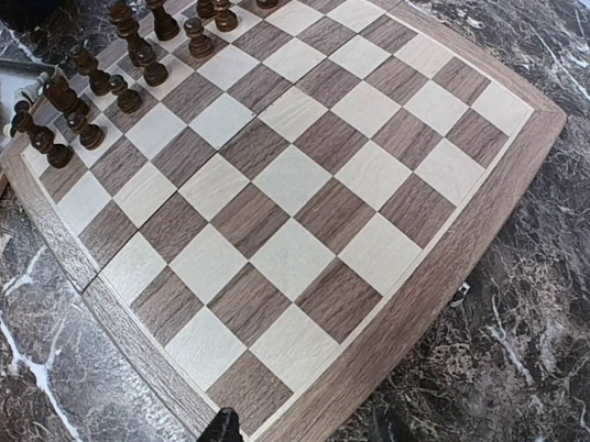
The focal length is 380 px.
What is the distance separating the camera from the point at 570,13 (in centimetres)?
27.1

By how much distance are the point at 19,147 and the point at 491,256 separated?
1.073 feet

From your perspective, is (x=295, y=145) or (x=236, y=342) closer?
(x=236, y=342)

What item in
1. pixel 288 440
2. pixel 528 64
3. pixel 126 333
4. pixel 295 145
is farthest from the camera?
pixel 528 64

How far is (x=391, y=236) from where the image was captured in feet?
0.597

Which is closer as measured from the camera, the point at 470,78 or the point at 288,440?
the point at 288,440

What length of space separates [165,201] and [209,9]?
14.6cm

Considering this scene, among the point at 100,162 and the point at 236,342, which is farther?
the point at 100,162

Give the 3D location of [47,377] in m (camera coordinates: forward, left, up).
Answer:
(0.194, 0.161, -0.100)

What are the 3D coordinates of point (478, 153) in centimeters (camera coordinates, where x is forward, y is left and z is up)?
(19.3, -10.3, 3.9)

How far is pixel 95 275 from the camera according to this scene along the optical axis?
0.187 meters

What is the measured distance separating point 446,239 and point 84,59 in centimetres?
23.6

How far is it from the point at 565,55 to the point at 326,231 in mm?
279

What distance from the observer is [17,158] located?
218 millimetres

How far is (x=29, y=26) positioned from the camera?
0.975ft

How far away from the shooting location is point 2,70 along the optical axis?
0.282 metres

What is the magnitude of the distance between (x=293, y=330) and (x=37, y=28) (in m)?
0.393

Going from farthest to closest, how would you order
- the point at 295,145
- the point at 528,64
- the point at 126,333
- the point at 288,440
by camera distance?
1. the point at 528,64
2. the point at 295,145
3. the point at 126,333
4. the point at 288,440

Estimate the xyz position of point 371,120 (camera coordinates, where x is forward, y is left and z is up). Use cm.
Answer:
(20.5, -4.3, 5.7)

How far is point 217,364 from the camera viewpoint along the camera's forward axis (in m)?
0.168

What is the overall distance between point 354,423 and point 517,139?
188mm

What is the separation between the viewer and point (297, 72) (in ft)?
0.722

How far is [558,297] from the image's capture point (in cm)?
19.4
